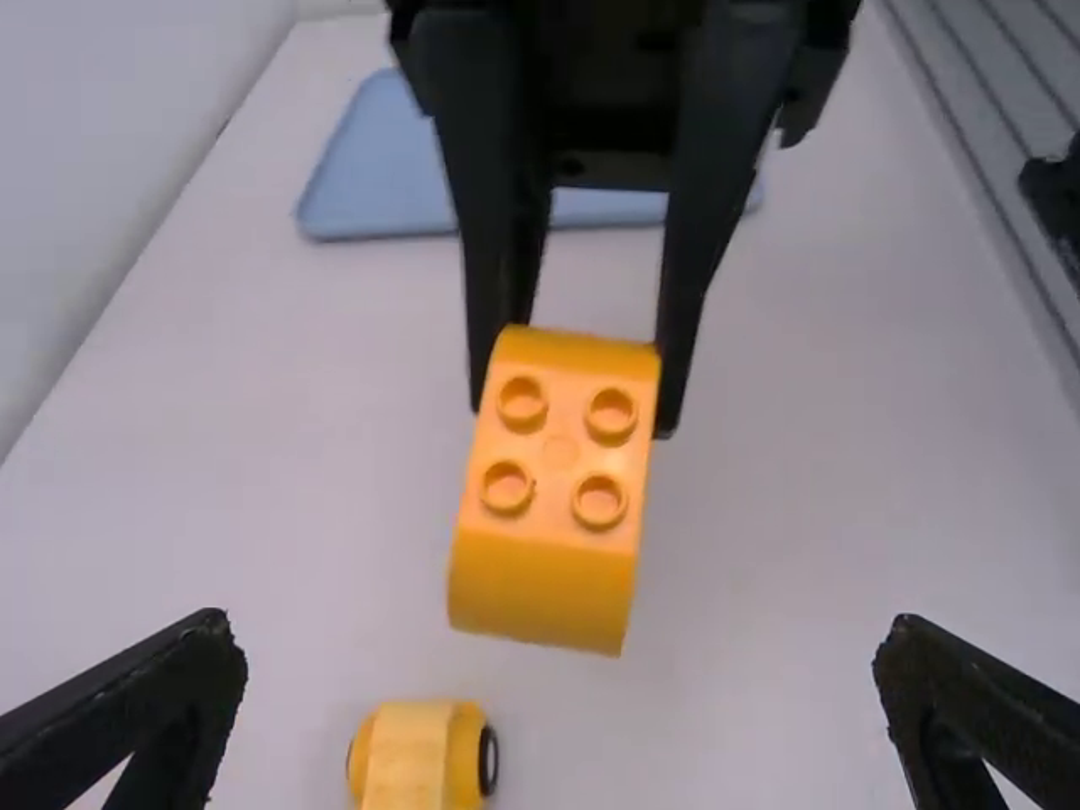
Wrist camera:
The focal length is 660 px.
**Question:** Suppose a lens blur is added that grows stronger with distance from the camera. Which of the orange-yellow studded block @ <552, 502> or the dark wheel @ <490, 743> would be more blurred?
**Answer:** the dark wheel

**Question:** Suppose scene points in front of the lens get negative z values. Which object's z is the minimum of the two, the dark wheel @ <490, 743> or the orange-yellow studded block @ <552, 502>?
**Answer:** the dark wheel

